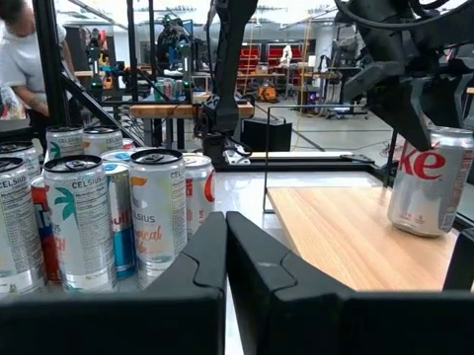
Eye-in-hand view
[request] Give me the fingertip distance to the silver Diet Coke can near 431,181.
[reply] Roughly 14 inches.
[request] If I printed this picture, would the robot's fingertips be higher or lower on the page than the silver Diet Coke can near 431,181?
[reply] Lower.
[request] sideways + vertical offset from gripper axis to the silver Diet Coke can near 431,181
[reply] 10 inches right, 3 inches down.
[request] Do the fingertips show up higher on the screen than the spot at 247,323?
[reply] Yes.
